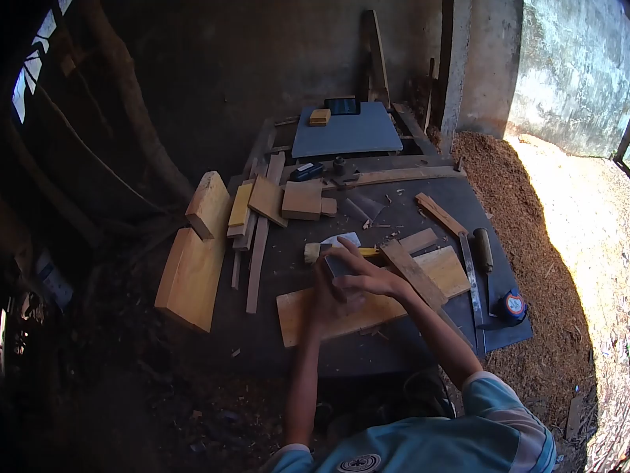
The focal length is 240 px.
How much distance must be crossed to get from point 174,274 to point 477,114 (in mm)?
1939

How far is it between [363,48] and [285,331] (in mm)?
1350

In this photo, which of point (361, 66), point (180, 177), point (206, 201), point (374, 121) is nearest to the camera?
point (206, 201)

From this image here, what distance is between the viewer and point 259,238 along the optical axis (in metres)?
0.582

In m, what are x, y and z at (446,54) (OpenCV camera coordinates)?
(0.654, -0.961, 0.850)

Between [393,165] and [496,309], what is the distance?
1.730 ft

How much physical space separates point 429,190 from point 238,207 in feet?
1.690

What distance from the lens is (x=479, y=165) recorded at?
1.379m

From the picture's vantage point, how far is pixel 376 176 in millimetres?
686

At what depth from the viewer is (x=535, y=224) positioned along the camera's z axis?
1140mm

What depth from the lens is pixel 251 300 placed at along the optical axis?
0.489 m

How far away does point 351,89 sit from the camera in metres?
1.170

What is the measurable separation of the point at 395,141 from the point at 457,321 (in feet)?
2.158

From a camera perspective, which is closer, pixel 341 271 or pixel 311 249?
pixel 341 271

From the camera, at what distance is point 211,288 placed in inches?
21.17

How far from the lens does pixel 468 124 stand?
54.58 inches

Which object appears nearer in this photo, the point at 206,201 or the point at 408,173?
the point at 206,201

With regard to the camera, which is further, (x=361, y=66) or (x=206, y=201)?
(x=361, y=66)

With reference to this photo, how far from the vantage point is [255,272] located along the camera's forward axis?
528mm

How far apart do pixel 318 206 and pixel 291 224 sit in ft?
0.289

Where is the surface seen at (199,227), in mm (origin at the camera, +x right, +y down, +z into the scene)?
(-282, -24, 540)

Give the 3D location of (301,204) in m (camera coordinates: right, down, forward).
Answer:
(-0.035, -0.078, 0.601)

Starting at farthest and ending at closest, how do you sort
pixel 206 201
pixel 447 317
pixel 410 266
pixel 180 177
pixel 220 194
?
pixel 180 177 → pixel 220 194 → pixel 206 201 → pixel 410 266 → pixel 447 317
